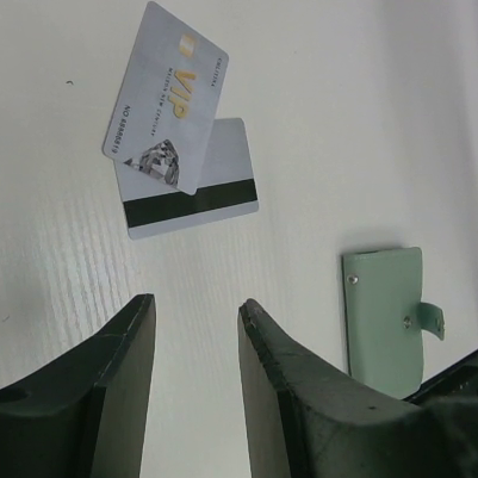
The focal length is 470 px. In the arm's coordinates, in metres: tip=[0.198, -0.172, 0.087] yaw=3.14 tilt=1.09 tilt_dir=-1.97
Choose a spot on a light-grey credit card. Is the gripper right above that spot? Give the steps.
Light-grey credit card: at (165, 112)
Where the gripper would land: (97, 305)
Gap right in the picture ≈ 0.033 m
Gap up in the picture ≈ 0.095 m
Picture right, in the arm's axes = (cos(yaw), sin(yaw)) = (cos(3.14), sin(3.14)) = (-1.000, 0.002)
Picture up, in the arm's axes = (-sin(yaw), cos(yaw)) = (-0.002, -1.000)
Move = gap right × picture right + gap up × picture up = 0.033 × (-1.000, 0.002) + 0.095 × (-0.002, -1.000) = (-0.033, -0.095) m
New position = tip + move = (0.198, -0.172) + (-0.033, -0.095) = (0.165, -0.267) m
Distance to move = √((-0.033)² + (-0.095)²) = 0.101 m
Lined up (within 0.02 m)? 0.101 ≥ 0.02, so no
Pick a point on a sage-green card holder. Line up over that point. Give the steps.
Sage-green card holder: at (388, 315)
Where the gripper would land: (97, 305)
Gap right in the picture ≈ 0.211 m
Gap up in the picture ≈ -0.011 m
Picture right, in the arm's axes = (cos(yaw), sin(yaw)) = (cos(3.14), sin(3.14)) = (-1.000, 0.002)
Picture up, in the arm's axes = (-sin(yaw), cos(yaw)) = (-0.002, -1.000)
Move = gap right × picture right + gap up × picture up = 0.211 × (-1.000, 0.002) + (-0.011) × (-0.002, -1.000) = (-0.211, 0.011) m
New position = tip + move = (0.198, -0.172) + (-0.211, 0.011) = (-0.013, -0.161) m
Distance to move = √((-0.211)² + 0.011²) = 0.211 m
Lined up already (within 0.02 m)? 0.211 ≥ 0.02, so no
